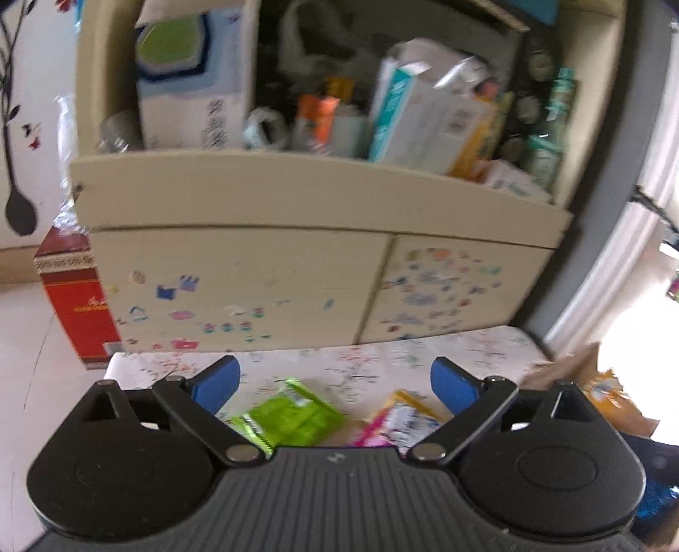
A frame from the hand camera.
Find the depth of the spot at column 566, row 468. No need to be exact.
Approximately 0.04 metres.
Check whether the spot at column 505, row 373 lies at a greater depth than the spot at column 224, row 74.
Yep.
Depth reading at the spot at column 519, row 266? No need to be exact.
Approximately 0.36 metres.
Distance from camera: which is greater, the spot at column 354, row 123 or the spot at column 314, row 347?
The spot at column 314, row 347.
